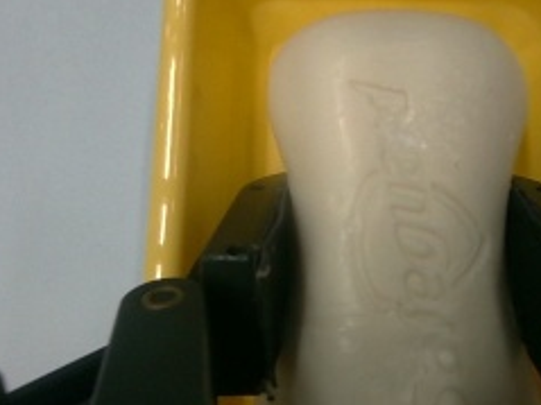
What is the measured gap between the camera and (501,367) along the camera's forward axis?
0.218ft

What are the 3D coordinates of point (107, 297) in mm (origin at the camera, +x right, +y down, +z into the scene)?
(-39, 23, 128)

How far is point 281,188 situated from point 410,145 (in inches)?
0.96

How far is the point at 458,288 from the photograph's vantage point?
0.066m

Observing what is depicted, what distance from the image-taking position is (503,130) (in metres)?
0.071

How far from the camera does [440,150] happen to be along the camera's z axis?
0.069 m

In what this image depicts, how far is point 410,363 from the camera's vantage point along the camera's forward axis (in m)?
0.065

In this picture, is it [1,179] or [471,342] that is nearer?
[471,342]

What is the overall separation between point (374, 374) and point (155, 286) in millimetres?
33

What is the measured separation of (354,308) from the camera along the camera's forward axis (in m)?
0.068

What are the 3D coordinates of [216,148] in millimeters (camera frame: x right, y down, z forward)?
(-11, -11, 105)

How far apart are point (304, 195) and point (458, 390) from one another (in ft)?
0.116

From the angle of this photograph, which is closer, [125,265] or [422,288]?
[422,288]

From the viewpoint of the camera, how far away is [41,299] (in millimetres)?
130

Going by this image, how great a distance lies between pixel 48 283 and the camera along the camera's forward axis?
0.131 metres

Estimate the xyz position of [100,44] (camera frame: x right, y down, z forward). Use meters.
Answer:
(-0.045, -0.043, 0.139)

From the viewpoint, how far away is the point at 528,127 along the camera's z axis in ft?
0.347

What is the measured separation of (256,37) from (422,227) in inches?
2.65

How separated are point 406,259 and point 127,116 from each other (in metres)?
0.092

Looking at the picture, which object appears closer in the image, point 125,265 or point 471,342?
point 471,342

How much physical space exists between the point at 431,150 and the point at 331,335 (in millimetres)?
30
